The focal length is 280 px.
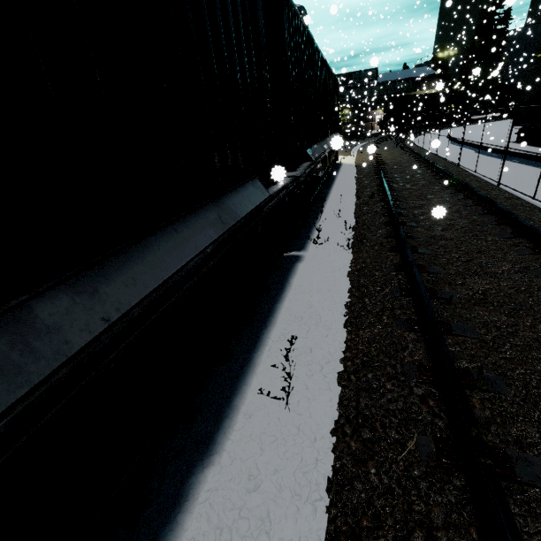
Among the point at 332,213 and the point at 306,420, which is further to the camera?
the point at 332,213

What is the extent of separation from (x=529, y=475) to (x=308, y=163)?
18.1 feet

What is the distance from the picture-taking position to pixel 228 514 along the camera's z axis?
71.7 inches

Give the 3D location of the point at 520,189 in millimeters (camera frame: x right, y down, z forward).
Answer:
(8043, -2608, 9017)

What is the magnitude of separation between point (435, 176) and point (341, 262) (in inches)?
311

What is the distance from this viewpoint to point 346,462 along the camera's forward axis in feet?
6.85

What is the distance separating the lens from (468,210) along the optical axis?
21.5ft

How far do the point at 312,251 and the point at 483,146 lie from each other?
58.6ft

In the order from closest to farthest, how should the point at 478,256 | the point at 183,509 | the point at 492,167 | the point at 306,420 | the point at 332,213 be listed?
the point at 183,509 → the point at 306,420 → the point at 478,256 → the point at 332,213 → the point at 492,167

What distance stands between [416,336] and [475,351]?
0.53 metres

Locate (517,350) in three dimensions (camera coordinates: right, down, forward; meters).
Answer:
(2.43, 0.78, 2.75)

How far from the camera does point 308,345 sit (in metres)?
3.18

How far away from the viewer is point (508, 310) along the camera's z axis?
3.29 metres

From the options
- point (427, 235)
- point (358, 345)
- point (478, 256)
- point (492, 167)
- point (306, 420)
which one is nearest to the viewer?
point (306, 420)

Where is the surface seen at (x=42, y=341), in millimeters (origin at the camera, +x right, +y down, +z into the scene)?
(-856, 267, 1075)

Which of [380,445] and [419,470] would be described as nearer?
[419,470]

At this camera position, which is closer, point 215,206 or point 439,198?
point 215,206

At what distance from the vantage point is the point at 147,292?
1511 millimetres

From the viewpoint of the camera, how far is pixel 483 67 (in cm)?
4990

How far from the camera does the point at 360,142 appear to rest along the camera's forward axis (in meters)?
30.2

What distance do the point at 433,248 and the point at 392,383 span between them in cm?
329

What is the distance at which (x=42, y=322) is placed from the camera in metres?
1.11

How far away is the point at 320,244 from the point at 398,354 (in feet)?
8.95
